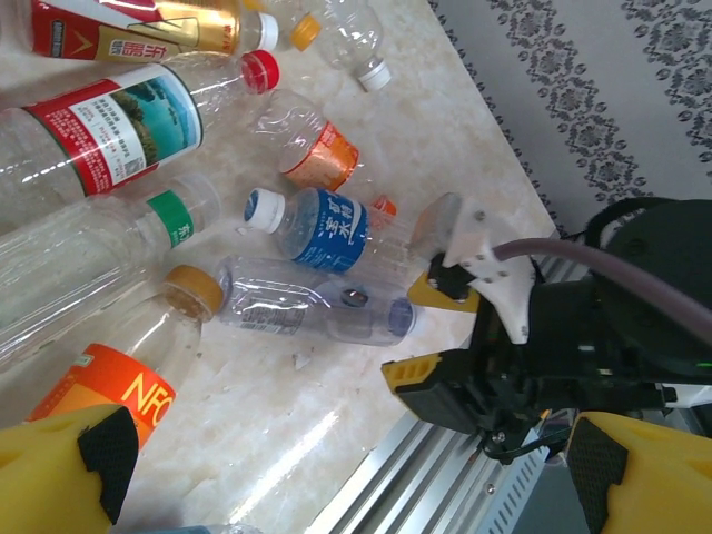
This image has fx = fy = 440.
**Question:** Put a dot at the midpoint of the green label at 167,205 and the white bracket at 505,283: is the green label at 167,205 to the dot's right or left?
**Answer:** left

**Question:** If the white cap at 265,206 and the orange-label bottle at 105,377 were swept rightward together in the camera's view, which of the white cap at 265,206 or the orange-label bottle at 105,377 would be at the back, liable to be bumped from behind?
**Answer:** the orange-label bottle

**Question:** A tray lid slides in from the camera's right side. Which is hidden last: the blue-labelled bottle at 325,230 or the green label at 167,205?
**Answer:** the green label

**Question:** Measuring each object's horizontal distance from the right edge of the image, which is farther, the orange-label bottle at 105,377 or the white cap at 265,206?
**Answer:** the orange-label bottle

